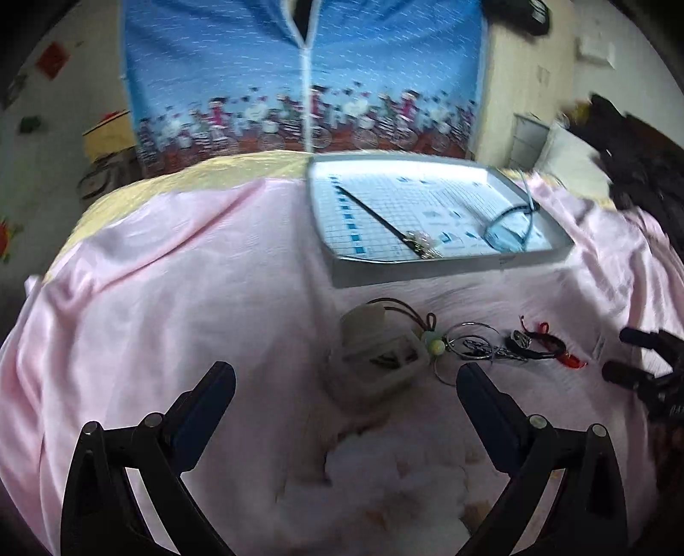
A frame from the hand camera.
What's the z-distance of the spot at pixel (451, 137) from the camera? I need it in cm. The camera is 96.5 centimetres from the spot at pixel (451, 137).
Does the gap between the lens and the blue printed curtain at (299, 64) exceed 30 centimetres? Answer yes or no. yes
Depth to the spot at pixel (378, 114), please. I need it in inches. Roughly 33.4 inches.
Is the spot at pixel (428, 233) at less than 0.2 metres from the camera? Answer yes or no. no
